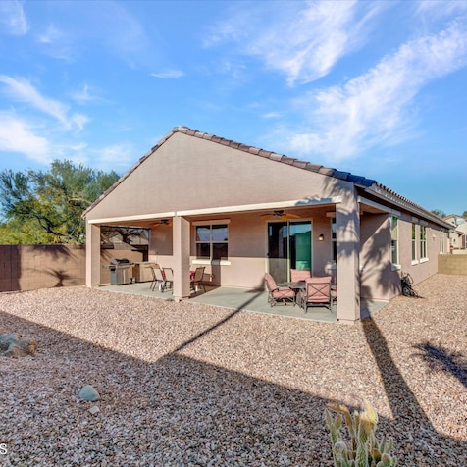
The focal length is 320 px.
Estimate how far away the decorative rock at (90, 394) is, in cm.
387.7
